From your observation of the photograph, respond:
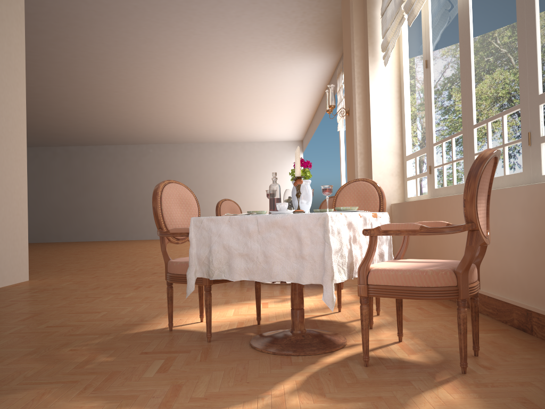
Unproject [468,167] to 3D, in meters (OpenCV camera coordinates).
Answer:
(1.49, -0.33, 3.60)

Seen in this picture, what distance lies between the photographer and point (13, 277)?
17.8ft

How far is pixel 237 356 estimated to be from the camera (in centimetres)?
228

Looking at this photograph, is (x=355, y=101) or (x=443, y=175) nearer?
(x=443, y=175)

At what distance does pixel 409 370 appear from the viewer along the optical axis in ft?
6.54

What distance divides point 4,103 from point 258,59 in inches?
219

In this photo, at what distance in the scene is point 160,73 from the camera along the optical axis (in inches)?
414

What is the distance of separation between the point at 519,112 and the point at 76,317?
324 centimetres

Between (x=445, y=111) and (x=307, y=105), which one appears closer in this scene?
(x=445, y=111)

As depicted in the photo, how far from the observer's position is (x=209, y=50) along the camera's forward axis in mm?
9192

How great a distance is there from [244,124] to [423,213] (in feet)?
41.5

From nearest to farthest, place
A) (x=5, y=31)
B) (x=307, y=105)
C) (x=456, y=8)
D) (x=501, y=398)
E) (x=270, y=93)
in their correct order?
(x=501, y=398)
(x=456, y=8)
(x=5, y=31)
(x=270, y=93)
(x=307, y=105)

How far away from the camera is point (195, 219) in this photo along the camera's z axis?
2392 mm

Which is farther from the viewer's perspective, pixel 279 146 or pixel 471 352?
pixel 279 146

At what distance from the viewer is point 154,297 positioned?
13.7 ft

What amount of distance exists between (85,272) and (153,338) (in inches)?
169

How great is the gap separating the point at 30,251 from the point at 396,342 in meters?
12.5

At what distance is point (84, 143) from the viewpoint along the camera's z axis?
19198 mm

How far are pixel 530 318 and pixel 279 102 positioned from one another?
11529 millimetres

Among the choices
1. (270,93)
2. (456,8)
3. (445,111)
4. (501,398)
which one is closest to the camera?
(501,398)

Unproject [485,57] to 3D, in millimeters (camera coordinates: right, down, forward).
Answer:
(1486, -1068, 3297)

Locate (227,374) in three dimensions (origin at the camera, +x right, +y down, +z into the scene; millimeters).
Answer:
(-192, 699, 2015)

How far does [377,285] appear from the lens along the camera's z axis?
2033 millimetres
